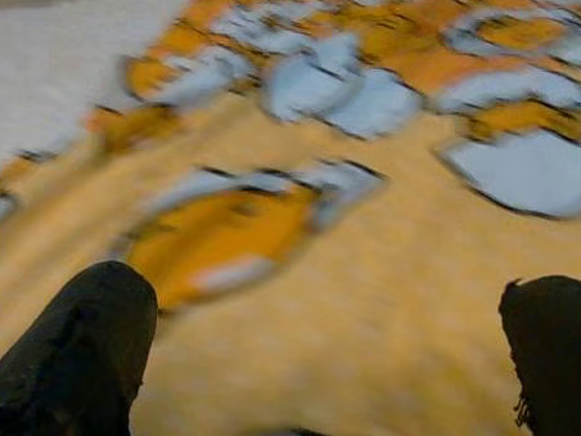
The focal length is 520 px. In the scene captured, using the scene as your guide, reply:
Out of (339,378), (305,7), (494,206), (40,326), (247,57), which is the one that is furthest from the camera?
(305,7)

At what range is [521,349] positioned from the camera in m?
0.10

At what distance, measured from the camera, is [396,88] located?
535mm

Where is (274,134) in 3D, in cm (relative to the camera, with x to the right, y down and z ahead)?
(-1.5, -7.4, 47.1)

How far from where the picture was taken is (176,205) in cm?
39.1

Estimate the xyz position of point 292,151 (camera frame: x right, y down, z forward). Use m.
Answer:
(0.001, -0.056, 0.445)

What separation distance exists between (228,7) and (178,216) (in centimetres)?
67.1

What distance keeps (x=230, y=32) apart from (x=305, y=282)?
593 mm

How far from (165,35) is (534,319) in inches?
33.09

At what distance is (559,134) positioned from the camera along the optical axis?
42.2cm

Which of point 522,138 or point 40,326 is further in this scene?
point 522,138

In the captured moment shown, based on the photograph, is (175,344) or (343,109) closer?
(175,344)

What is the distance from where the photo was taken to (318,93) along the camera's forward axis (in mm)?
537

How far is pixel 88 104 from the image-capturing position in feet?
2.16

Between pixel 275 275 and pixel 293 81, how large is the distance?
0.971 feet

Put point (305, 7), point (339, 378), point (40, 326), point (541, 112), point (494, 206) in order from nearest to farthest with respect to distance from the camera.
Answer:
point (40, 326) < point (339, 378) < point (494, 206) < point (541, 112) < point (305, 7)

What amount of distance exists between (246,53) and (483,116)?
1.071ft

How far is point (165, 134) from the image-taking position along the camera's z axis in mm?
483

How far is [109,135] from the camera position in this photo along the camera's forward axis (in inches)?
18.90

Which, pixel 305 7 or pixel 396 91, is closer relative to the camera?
pixel 396 91

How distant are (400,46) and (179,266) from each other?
1.381 feet

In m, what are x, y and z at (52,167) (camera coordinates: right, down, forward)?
(-0.202, -0.042, 0.444)

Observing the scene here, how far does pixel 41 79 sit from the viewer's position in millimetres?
769
